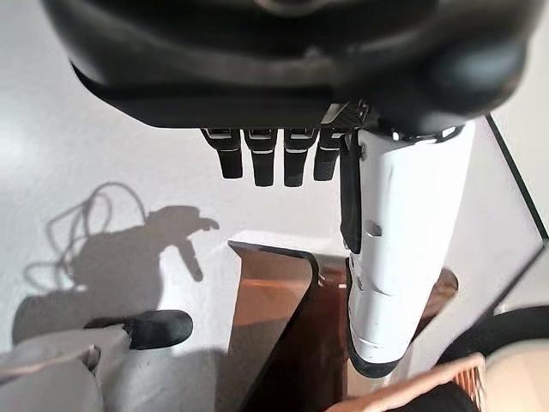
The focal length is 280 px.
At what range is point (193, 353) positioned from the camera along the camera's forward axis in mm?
566

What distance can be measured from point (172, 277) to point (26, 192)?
29.4 centimetres

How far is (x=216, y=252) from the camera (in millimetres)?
622

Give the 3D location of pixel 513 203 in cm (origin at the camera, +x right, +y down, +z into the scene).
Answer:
(105.8, 0.5, 126.4)

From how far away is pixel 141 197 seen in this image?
566 mm

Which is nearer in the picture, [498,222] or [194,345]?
[194,345]

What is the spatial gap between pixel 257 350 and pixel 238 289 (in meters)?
0.144

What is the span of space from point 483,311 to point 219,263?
1.016 meters

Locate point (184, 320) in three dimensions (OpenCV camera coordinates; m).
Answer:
(-0.199, 0.240, 0.567)

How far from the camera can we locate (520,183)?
4.182ft

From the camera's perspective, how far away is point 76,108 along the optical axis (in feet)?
1.772

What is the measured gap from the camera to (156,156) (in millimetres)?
596

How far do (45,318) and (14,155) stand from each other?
0.286 meters

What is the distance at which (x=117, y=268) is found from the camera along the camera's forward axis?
0.527 meters

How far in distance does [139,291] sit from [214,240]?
0.173 m

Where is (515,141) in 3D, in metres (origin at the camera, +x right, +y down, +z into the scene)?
(1.032, -0.272, 1.217)

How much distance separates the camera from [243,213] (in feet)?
2.193

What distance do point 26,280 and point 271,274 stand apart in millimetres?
457

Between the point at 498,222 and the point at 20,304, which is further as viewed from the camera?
the point at 498,222

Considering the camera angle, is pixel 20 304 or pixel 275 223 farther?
pixel 275 223

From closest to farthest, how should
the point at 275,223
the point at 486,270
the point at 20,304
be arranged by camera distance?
the point at 20,304
the point at 275,223
the point at 486,270

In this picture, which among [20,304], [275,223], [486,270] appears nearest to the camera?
[20,304]

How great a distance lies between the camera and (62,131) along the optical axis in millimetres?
522
